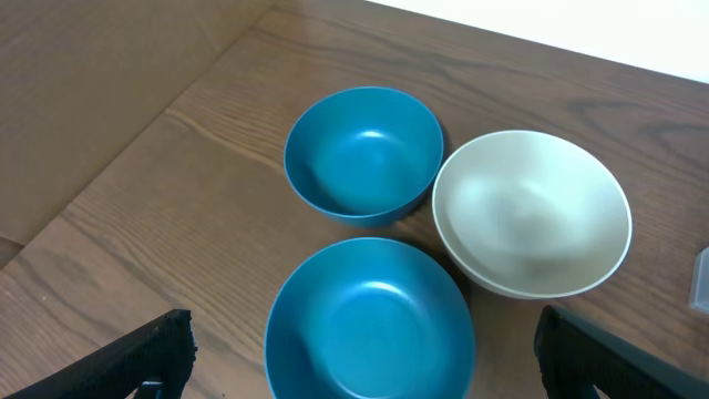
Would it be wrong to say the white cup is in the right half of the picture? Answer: No.
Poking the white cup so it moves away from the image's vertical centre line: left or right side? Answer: Left.
